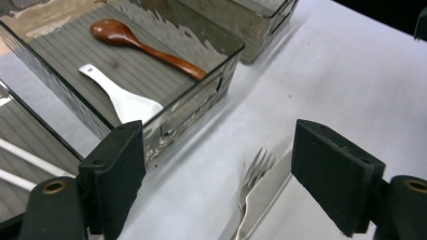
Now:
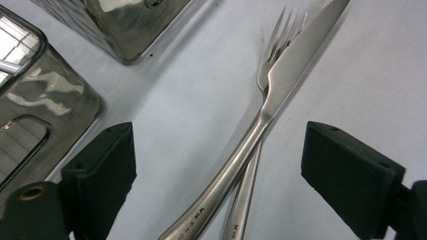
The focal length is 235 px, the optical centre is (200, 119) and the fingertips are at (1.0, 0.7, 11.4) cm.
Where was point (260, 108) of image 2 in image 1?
[238, 226]
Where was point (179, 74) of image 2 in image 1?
[176, 185]
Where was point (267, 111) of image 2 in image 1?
[243, 230]
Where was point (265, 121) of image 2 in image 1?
[241, 238]
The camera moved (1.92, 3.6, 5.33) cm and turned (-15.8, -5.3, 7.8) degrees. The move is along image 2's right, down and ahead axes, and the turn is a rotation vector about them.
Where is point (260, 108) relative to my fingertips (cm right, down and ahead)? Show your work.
Same point in image 1: (238, 226)
Lens distortion: small
Corrected for the turn = (238, 226) rotated by (15.8, 5.3, -7.8) degrees = (266, 149)
Parallax in y = 149 - 108 = 41 px
Pixels from centre = 149 - 119 = 30 px
Depth = (focal length * move down - pixels from centre * move ahead) / parallax = (235 * 3.6 - 30 * 5.33) / 41 = (846 - 159.9) / 41 = 686.1 / 41 = 16.7 cm
Right of the camera = (x - centre x) * depth / focal length = (260 - 200) * 16.7 / 235 = 4.3 cm
Down from the camera = (y - centre y) * depth / focal length = (108 - 119) * 16.7 / 235 = -0.8 cm
From the fingertips = (right, down, depth) - fingertips = (4.3, -0.8, 16.7) - (1.0, 0.7, 11.4) = (3.3, -1.5, 5.3) cm
Would closing now pinch that exact spot? no
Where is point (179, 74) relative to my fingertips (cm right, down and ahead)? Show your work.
Same point in image 1: (176, 185)
Lens distortion: small
Corrected for the turn = (176, 185) rotated by (15.8, 5.3, -7.8) degrees = (203, 120)
Parallax in y = 120 - 74 = 46 px
Pixels from centre = 120 - 119 = 1 px
Depth = (focal length * move down - pixels from centre * move ahead) / parallax = (235 * 3.6 - 1 * 5.33) / 46 = (846 - 5.33) / 46 = 840.67 / 46 = 18.3 cm
Right of the camera = (x - centre x) * depth / focal length = (179 - 200) * 18.3 / 235 = -1.6 cm
Down from the camera = (y - centre y) * depth / focal length = (74 - 119) * 18.3 / 235 = -3.5 cm
From the fingertips = (right, down, depth) - fingertips = (-1.6, -3.5, 18.3) - (1.0, 0.7, 11.4) = (-2.6, -4.2, 6.9) cm
Would closing now pinch that exact spot? no
